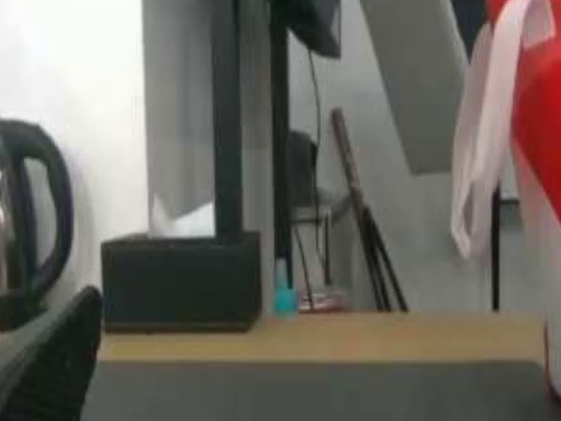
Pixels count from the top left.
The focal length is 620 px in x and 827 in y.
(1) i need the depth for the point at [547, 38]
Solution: ~36.3 cm
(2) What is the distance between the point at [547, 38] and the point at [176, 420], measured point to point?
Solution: ~37.4 cm
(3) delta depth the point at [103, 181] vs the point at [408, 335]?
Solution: ~17.2 cm
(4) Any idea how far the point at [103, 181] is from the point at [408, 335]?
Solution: ~49.8 cm
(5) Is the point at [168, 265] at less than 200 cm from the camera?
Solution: yes
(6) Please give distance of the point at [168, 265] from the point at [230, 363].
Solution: ~17.8 cm
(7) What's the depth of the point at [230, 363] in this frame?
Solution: ~70.6 cm
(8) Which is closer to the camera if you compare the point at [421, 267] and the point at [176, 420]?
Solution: the point at [176, 420]
